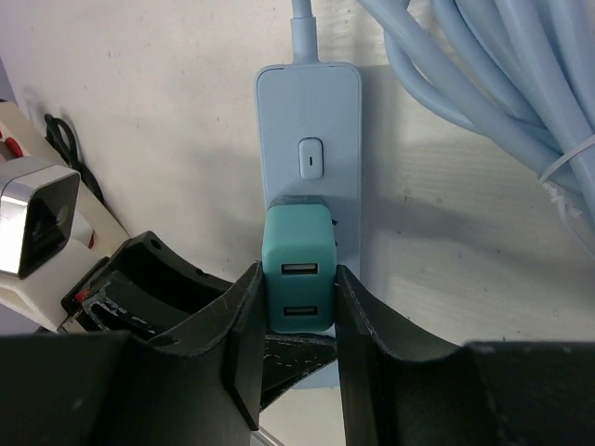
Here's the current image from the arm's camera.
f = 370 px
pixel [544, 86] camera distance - 3.9 in
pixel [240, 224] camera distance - 10.4 in
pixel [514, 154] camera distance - 4.3 in
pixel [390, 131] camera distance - 6.4 in
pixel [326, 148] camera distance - 6.0 in
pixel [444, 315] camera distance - 7.0 in
